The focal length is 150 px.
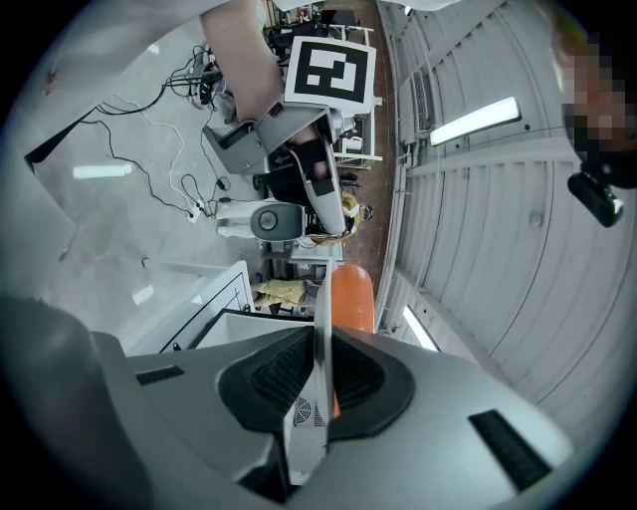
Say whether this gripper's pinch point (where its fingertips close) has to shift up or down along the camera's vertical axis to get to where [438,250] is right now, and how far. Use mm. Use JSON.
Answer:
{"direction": "up", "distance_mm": 94}

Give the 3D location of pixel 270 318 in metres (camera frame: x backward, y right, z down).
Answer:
(-0.423, -0.148, 0.197)

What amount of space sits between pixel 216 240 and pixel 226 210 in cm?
36.2

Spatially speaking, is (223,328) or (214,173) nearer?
(223,328)

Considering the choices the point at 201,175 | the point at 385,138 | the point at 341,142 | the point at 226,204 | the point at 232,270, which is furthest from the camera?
the point at 385,138

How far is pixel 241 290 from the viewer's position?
63.9 centimetres

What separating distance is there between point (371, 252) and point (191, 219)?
3.038 m

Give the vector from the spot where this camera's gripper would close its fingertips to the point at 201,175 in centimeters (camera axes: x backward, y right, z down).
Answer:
(-104.3, -114.0, -80.9)

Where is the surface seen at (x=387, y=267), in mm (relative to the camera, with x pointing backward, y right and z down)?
(-2880, 1387, 287)

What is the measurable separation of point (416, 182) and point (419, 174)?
0.682 ft

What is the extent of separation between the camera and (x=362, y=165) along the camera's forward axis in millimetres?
2481

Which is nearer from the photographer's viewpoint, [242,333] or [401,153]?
[242,333]

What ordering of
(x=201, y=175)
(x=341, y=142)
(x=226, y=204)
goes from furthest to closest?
(x=341, y=142) → (x=226, y=204) → (x=201, y=175)

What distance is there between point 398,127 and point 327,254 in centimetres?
283.5

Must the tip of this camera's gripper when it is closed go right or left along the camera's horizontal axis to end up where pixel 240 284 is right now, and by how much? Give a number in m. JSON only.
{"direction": "left", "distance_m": 0.353}

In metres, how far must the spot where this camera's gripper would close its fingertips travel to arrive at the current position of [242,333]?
0.454

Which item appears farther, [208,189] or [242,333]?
[208,189]

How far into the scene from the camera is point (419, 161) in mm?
2155

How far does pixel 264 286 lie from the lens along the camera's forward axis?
219.5cm

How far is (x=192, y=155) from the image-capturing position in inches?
38.35

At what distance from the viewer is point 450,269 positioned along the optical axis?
1.659 metres

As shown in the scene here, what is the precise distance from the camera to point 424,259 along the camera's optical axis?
1987 millimetres

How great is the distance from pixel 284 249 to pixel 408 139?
3172 millimetres

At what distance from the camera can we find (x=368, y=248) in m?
3.076

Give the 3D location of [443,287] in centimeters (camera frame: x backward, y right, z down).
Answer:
(-176.0, 177.3, 48.7)

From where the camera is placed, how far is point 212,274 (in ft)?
2.061

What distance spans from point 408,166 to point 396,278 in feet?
7.568
